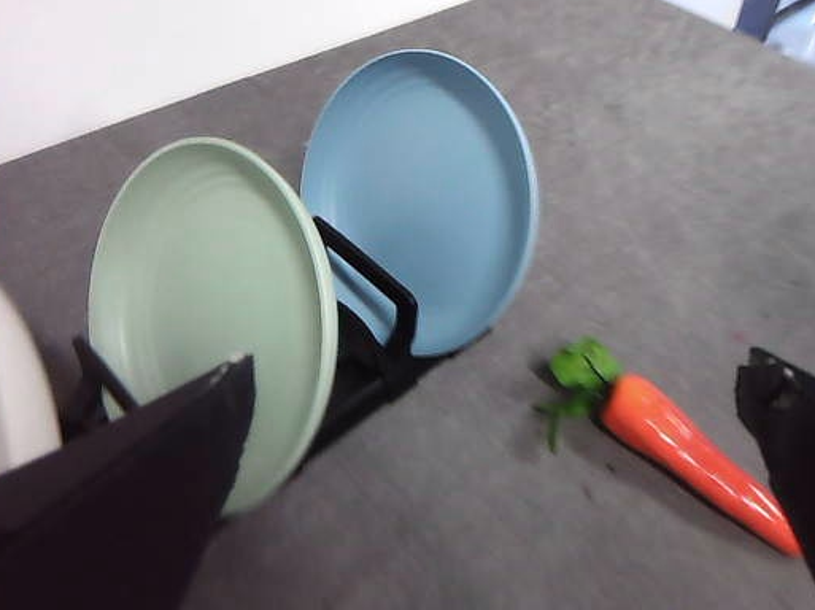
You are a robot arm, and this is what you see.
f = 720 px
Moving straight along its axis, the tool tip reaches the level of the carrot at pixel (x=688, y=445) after 26.2 centimetres.
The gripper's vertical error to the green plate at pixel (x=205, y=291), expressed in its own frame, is 11.3 centimetres down.
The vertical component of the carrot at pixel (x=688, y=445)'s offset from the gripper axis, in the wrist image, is 21.3 centimetres down.
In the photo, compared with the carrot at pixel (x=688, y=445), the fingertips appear higher.
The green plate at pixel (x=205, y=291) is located 34.5 centimetres from the end effector's fingertips.
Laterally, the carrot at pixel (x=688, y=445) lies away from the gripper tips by 11.7 centimetres to the right.
